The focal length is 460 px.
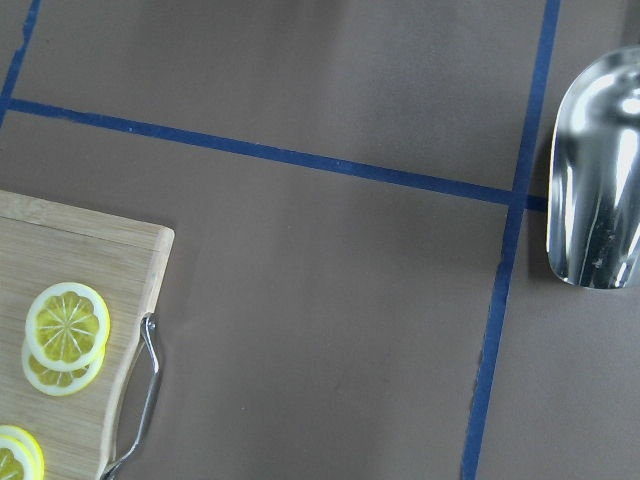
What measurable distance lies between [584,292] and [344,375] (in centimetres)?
17.0

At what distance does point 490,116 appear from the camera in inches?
13.00

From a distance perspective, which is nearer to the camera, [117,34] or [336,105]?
[336,105]

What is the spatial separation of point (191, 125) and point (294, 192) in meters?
0.10

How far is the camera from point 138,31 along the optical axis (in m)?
0.37

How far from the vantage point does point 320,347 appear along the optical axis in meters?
0.32

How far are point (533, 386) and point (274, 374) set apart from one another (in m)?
0.17

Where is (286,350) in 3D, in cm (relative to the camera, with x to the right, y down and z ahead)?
(-2.4, 7.8, 32.2)

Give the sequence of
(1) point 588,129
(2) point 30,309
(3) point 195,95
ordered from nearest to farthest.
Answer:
(1) point 588,129, (2) point 30,309, (3) point 195,95

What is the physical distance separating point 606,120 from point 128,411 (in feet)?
1.23

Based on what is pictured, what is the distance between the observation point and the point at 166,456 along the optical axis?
319 mm

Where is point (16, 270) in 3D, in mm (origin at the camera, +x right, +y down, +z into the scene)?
(-219, 23, 331)

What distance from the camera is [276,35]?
356mm

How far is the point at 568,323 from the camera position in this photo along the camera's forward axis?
1.004 feet

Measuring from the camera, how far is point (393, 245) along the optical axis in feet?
1.06

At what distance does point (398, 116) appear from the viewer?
337mm

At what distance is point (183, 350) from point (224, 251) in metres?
0.08

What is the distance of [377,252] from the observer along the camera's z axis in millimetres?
325

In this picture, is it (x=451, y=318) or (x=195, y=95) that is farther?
(x=195, y=95)

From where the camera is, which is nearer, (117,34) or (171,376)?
(171,376)

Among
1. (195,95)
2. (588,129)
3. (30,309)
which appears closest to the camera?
(588,129)

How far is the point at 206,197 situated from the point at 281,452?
18.7 centimetres

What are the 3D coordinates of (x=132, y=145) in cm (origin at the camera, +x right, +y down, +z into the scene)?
(-14.5, -7.1, 35.5)
